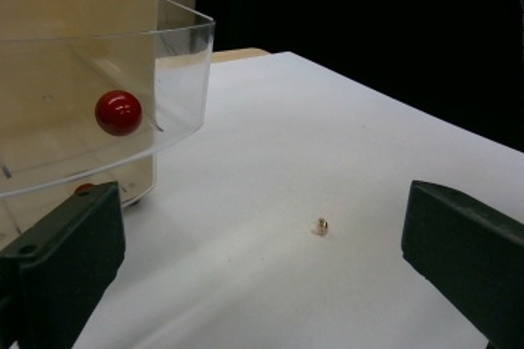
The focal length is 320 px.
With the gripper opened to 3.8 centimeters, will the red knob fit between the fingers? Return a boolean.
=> True
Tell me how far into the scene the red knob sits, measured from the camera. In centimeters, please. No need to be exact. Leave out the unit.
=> 12
